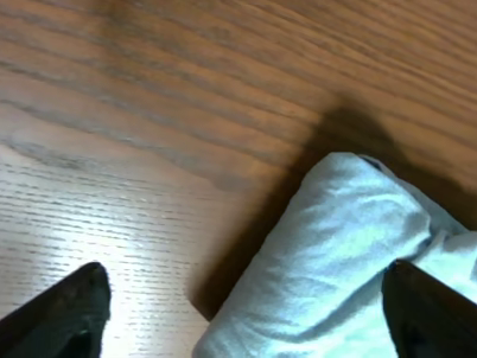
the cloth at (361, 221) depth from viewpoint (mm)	199
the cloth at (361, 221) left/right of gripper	right
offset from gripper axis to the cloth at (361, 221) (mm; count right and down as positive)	59, 51
